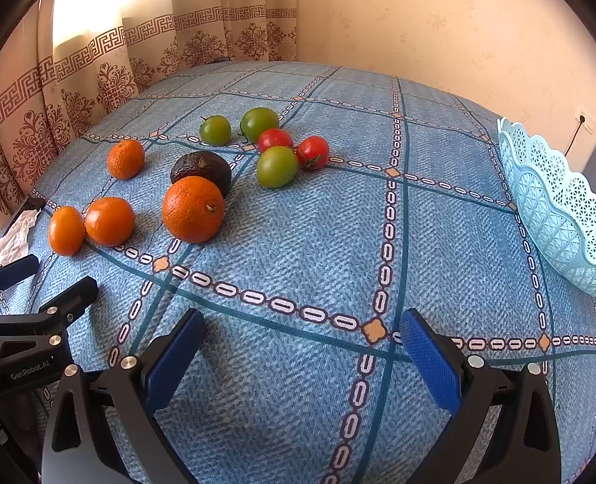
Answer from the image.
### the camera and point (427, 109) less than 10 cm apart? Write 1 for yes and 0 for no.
0

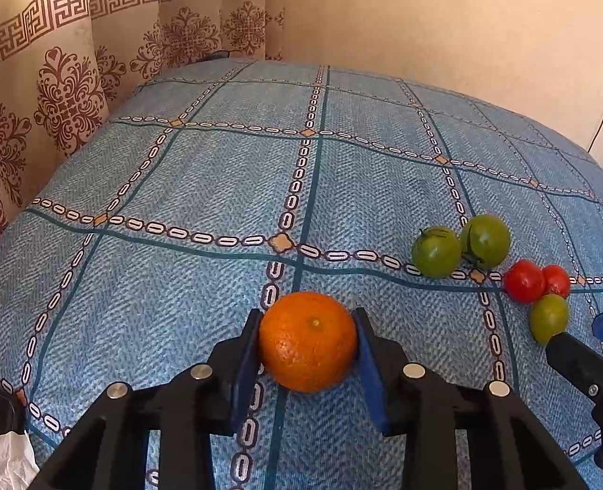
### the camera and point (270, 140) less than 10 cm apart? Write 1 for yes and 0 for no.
0

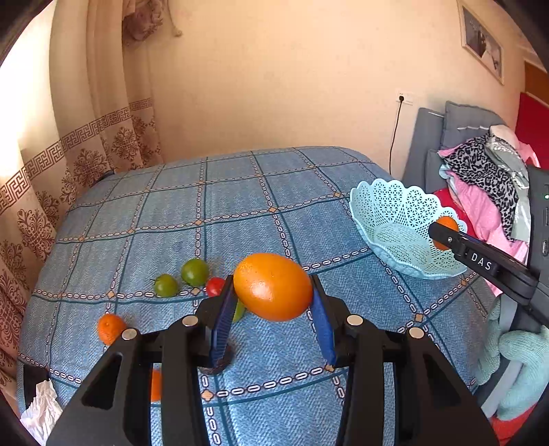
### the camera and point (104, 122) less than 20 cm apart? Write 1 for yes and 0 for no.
0

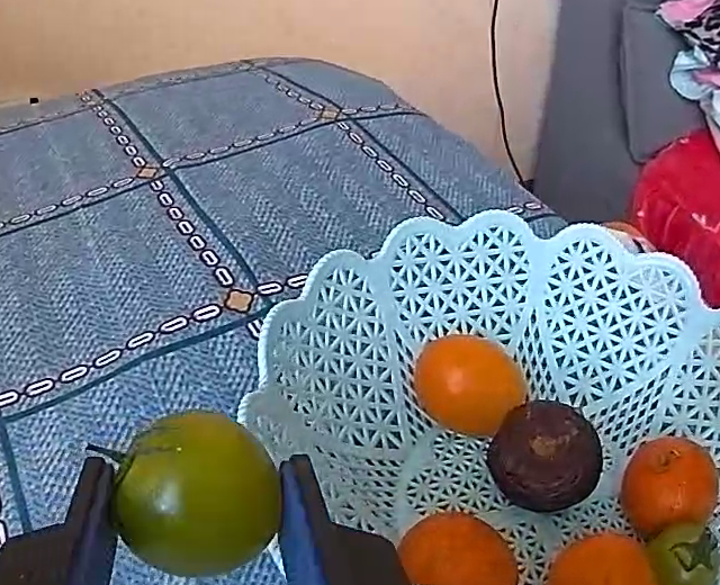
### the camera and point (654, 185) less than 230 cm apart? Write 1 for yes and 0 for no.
1

